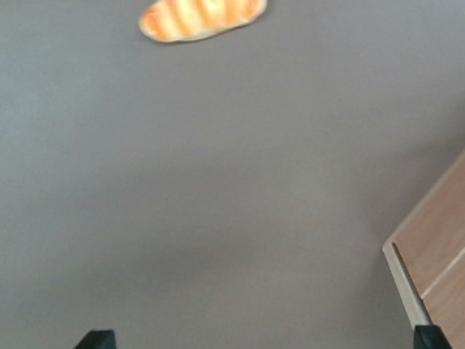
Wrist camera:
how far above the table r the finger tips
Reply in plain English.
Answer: The drop is 43.3 cm.
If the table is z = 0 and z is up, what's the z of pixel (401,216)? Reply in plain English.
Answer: It's 0.0 cm up.
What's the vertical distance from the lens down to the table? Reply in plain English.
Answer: It's 58.3 cm up.
